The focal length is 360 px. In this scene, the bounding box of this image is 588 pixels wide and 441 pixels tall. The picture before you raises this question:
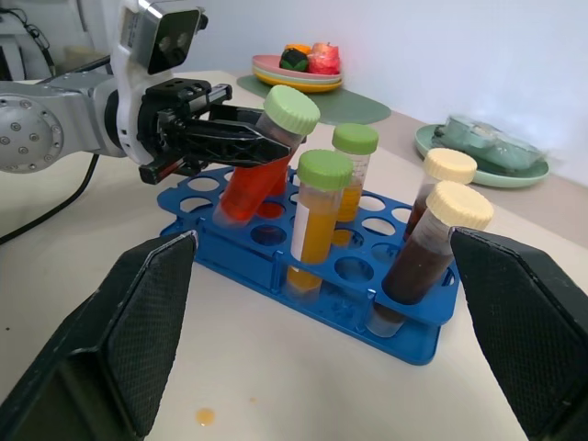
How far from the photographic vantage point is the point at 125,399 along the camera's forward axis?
0.203 ft

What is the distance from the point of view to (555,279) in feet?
0.22

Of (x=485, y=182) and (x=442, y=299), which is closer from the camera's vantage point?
(x=442, y=299)

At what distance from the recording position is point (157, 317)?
0.07 metres

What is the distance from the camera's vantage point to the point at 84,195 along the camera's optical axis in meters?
0.37

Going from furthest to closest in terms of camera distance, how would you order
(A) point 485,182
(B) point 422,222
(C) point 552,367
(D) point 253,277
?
1. (A) point 485,182
2. (D) point 253,277
3. (B) point 422,222
4. (C) point 552,367

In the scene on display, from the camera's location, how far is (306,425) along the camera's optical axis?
20.8 cm

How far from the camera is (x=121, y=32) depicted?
0.21 metres

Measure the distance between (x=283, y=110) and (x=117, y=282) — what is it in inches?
6.78

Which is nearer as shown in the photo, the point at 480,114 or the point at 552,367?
the point at 552,367

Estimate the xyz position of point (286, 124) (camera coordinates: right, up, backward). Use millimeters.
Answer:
(-2, 59, -223)

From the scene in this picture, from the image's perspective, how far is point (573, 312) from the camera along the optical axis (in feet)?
0.20

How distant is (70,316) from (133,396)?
0.02 m

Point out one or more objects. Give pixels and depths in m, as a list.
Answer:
- blue rack (322,291): 0.282 m
- red test tube (249,191): 0.269 m

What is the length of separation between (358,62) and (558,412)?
0.75 metres

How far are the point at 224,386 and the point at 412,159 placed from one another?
1.461 ft

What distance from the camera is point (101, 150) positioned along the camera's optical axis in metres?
0.28

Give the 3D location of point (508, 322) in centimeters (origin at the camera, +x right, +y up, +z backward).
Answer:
(4.5, -2.1, -7.4)
